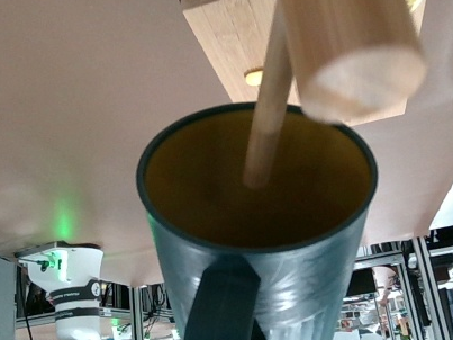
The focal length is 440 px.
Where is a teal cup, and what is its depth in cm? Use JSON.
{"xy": [245, 255], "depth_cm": 11.6}
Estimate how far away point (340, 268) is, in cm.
13.6
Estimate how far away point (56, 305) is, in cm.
112.1
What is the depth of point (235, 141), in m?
0.170
